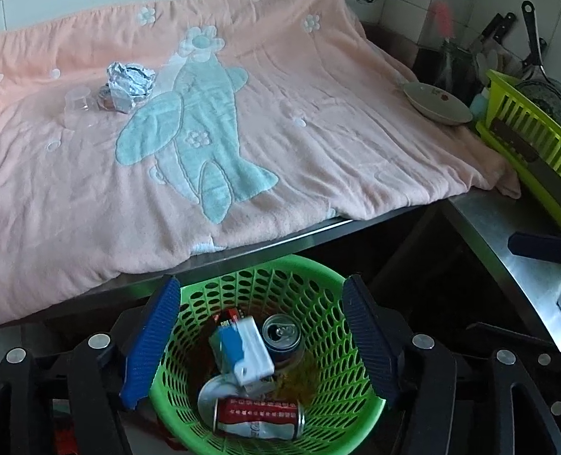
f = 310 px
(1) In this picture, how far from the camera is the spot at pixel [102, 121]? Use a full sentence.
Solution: The spot at pixel [102, 121] is at a depth of 39.3 cm.
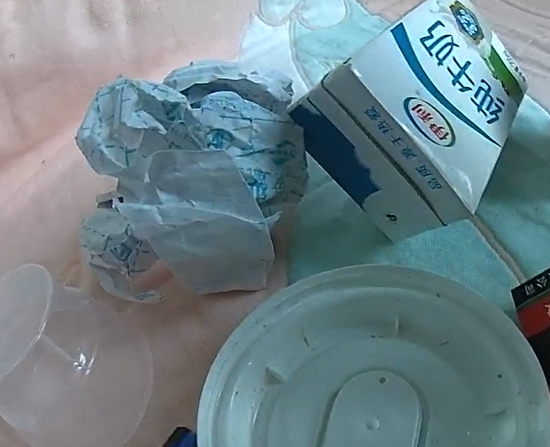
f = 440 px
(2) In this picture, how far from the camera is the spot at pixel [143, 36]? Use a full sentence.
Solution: The spot at pixel [143, 36] is at a depth of 25.4 cm.
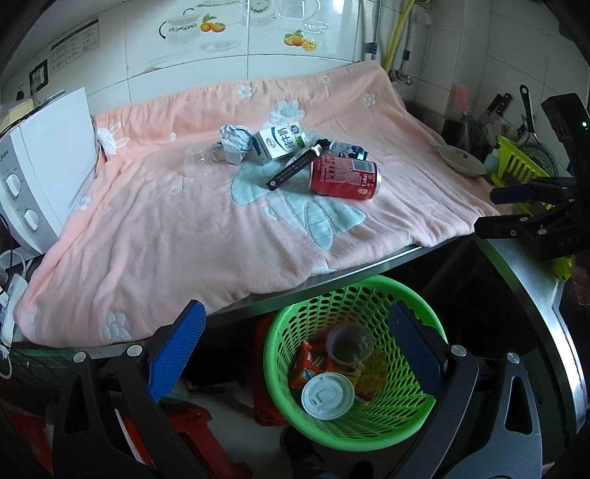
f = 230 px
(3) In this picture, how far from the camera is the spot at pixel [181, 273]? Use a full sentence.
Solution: The spot at pixel [181, 273] is at a depth of 24.3 cm.
